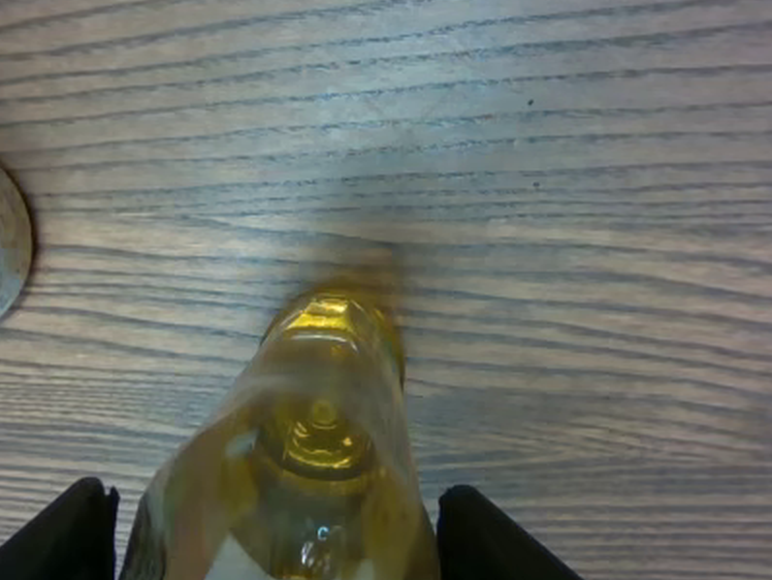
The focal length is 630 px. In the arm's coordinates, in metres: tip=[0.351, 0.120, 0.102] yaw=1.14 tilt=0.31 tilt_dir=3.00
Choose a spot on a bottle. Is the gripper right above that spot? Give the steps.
Bottle: pixel (284, 546)
Spot straight below the gripper: (291, 515)
Gap right in the picture: about 0.002 m
Gap up in the picture: about 0.006 m, ignoring height (the point only appears below the landing spot because of the viewpoint)
Picture right, in the arm's axes = (cos(yaw), sin(yaw)) = (cos(1.14), sin(1.14)) = (0.418, 0.909)
Picture up, in the arm's axes = (-sin(yaw), cos(yaw)) = (-0.909, 0.418)
Move = gap right * picture right + gap up * picture up = 0.002 * (0.418, 0.909) + 0.006 * (-0.909, 0.418) = (-0.005, 0.004) m
Goal = tip + move = (0.351, 0.120) + (-0.005, 0.004) = (0.346, 0.124) m
Distance to move = sqrt((-0.005)^2 + 0.004^2) = 0.006 m
Lined up (within 0.02 m)? 0.006 < 0.02, so yes
